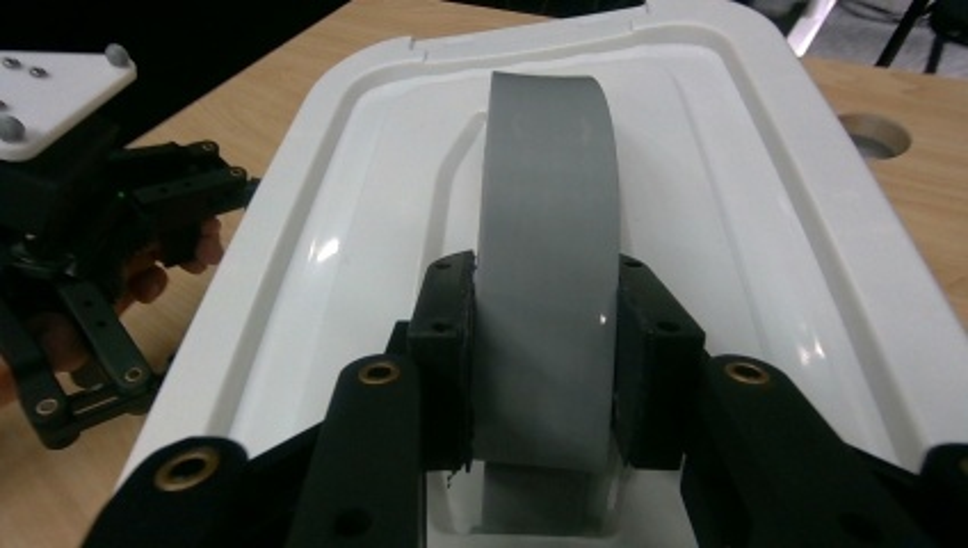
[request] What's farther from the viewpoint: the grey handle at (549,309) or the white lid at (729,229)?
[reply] white lid
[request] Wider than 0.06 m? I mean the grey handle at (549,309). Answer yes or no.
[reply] No
